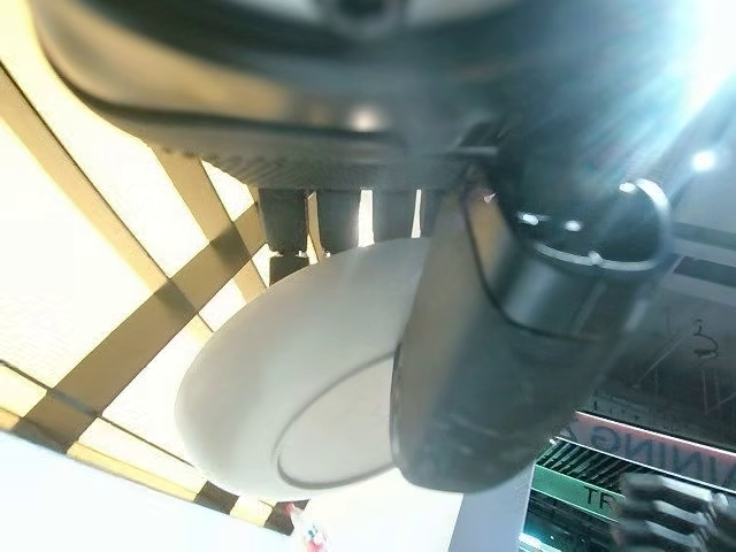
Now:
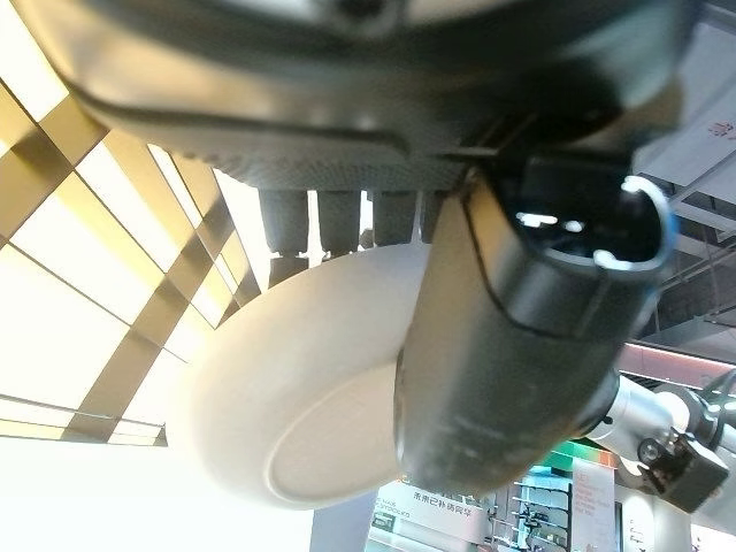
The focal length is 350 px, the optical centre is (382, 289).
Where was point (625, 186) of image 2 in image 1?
on the gripper
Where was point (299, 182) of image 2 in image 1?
on the gripper
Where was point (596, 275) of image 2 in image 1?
on the gripper
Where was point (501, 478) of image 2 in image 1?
on the gripper
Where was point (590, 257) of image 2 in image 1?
on the gripper
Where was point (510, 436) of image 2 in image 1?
on the gripper
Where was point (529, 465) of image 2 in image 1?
on the gripper
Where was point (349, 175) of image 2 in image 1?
on the gripper
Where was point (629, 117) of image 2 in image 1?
on the gripper
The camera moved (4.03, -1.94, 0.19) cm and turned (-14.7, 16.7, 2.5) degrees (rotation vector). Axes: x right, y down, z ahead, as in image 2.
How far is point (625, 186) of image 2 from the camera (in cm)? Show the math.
In image 1: it moves with the camera, so can't triangulate
Estimated depth ≈ 5.6 cm
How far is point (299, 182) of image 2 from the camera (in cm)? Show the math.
In image 1: it moves with the camera, so can't triangulate
Estimated depth ≈ 8.3 cm
